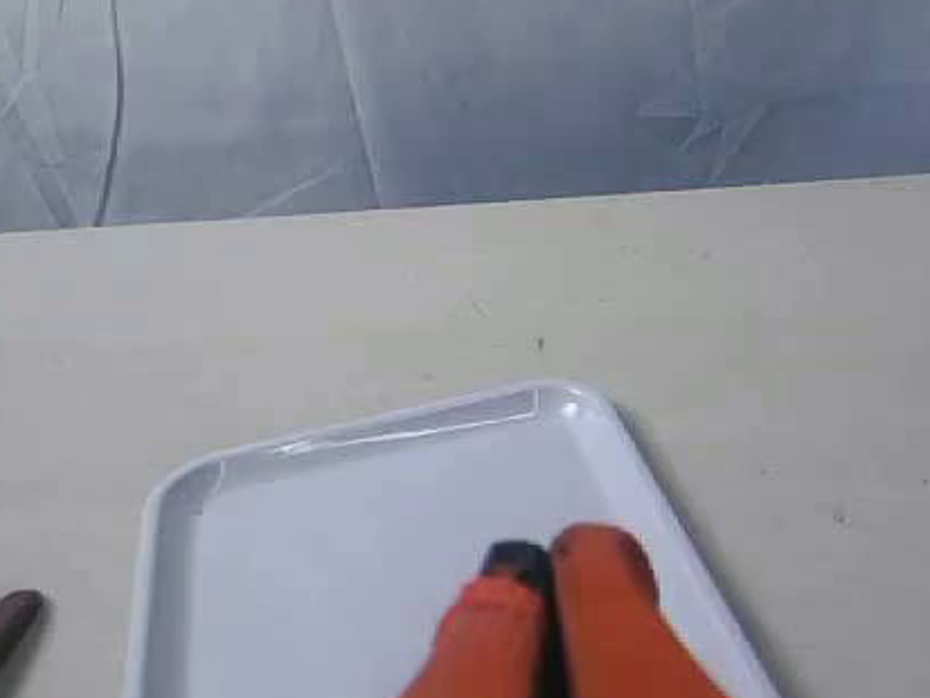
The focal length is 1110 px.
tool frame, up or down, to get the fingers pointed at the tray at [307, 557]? down
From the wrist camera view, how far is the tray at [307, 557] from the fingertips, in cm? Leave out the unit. 33.0
